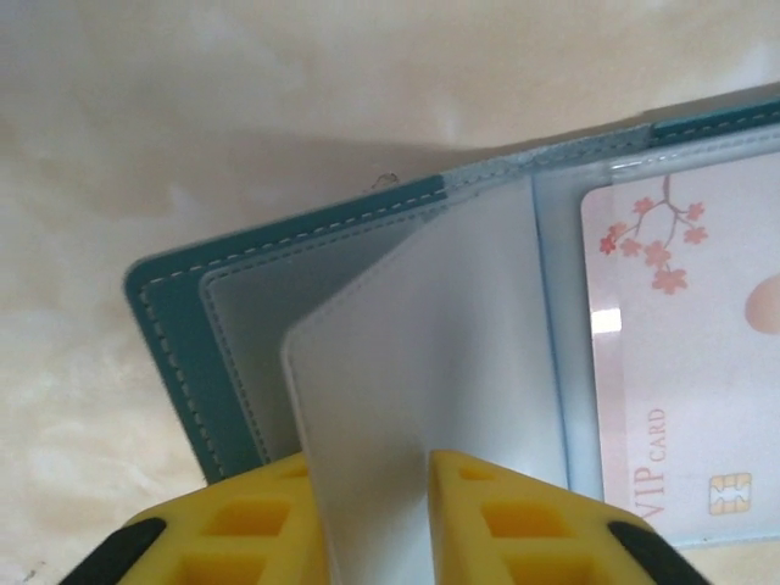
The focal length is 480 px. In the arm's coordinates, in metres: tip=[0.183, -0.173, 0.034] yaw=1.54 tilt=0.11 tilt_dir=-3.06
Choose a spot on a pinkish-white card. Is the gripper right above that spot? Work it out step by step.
Pinkish-white card: at (683, 366)
Spot straight below the gripper: (386, 471)
Offset right in the picture ≈ 0.060 m
Offset up in the picture ≈ 0.019 m
Picture right, in the arm's axes = (cos(yaw), sin(yaw)) = (cos(1.54), sin(1.54)) = (0.031, 1.000)
Picture up, in the arm's axes = (-sin(yaw), cos(yaw)) = (-1.000, 0.031)
Move = offset right × picture right + offset up × picture up = 0.060 × (0.031, 1.000) + 0.019 × (-1.000, 0.031) = (-0.017, 0.061) m
Goal = tip + move = (0.183, -0.173) + (-0.017, 0.061) = (0.166, -0.112) m
Distance to move = √((-0.017)² + 0.061²) = 0.063 m
Lined up (within 0.02 m)? 0.063 ≥ 0.02, so no
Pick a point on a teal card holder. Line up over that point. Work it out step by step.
Teal card holder: at (180, 327)
Spot straight below the gripper: (386, 471)
Offset right in the picture ≈ -0.033 m
Offset up in the picture ≈ 0.033 m
Picture right, in the arm's axes = (cos(yaw), sin(yaw)) = (cos(1.54), sin(1.54)) = (0.031, 1.000)
Picture up, in the arm's axes = (-sin(yaw), cos(yaw)) = (-1.000, 0.031)
Move = offset right × picture right + offset up × picture up = -0.033 × (0.031, 1.000) + 0.033 × (-1.000, 0.031) = (-0.034, -0.032) m
Goal = tip + move = (0.183, -0.173) + (-0.034, -0.032) = (0.149, -0.205) m
Distance to move = √((-0.034)² + (-0.032)²) = 0.047 m
Lined up before the move (within 0.02 m)? 0.047 ≥ 0.02, so no
